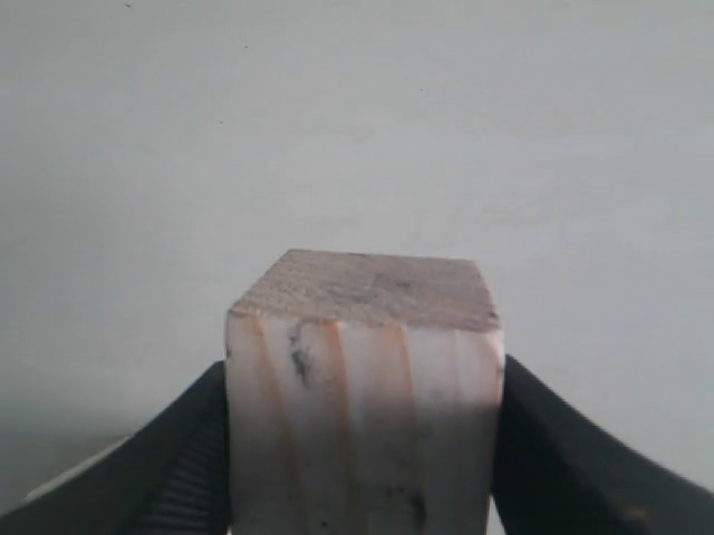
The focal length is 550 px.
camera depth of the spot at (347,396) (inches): 4
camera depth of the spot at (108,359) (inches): 12
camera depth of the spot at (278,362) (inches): 4
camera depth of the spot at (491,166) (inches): 10
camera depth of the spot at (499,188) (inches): 10
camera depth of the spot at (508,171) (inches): 10
